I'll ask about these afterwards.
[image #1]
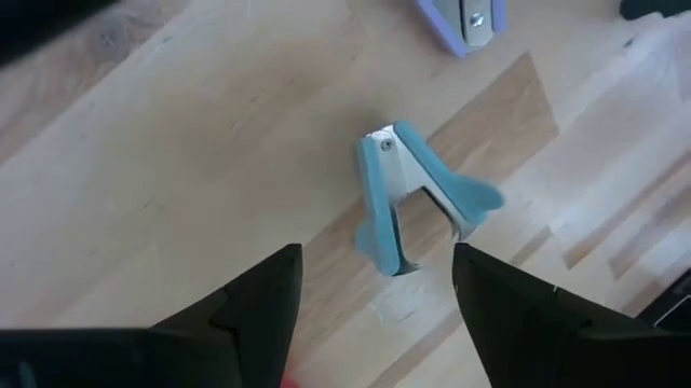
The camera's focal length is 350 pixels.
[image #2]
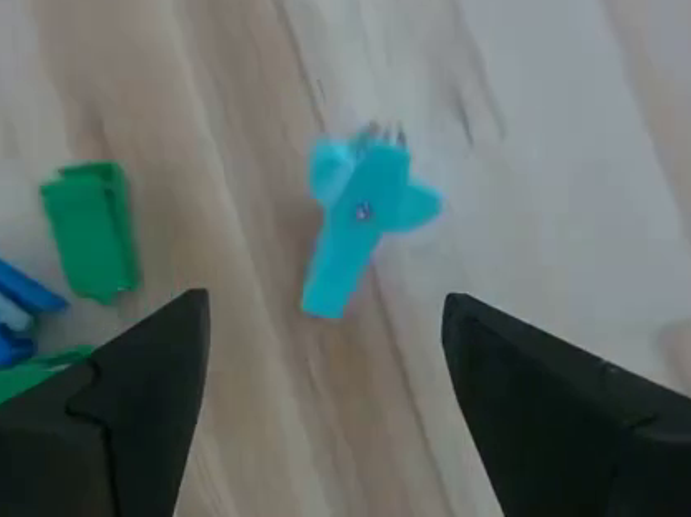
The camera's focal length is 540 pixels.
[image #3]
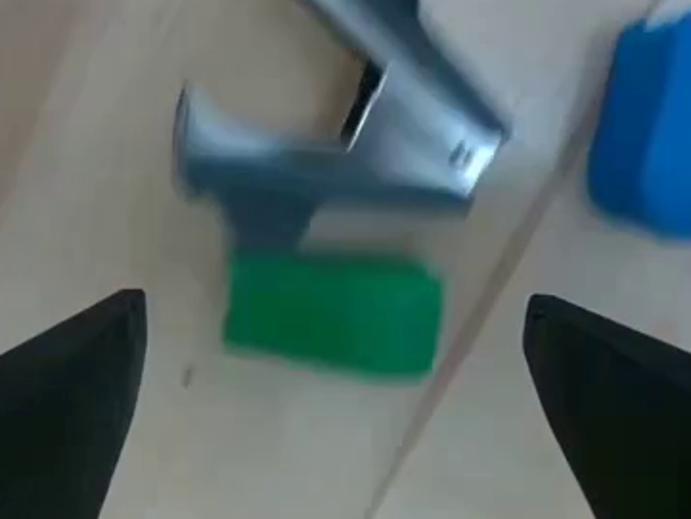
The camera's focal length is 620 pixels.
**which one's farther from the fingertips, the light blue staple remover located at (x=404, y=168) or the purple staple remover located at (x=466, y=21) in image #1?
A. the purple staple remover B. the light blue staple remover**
A.

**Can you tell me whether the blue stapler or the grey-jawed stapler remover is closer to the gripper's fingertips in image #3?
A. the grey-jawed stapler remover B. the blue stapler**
A.

